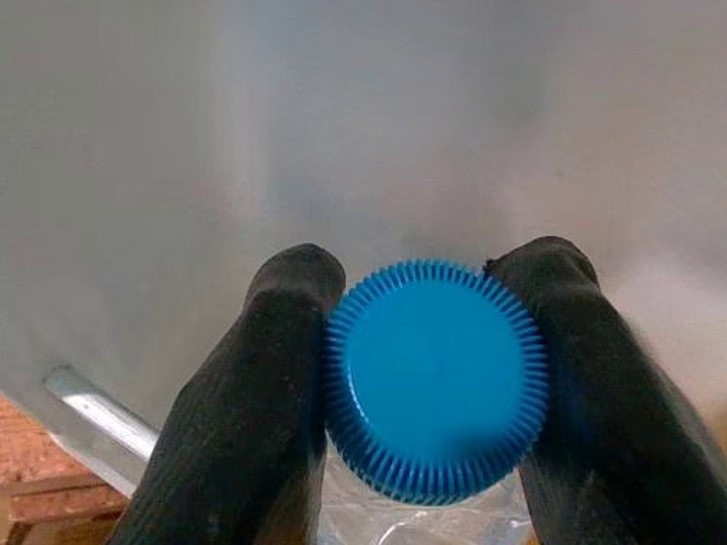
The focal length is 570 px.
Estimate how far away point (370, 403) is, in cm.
6.7
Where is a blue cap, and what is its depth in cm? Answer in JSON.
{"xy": [436, 377], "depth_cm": 6.8}
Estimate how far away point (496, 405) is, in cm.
6.7
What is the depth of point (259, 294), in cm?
7.9
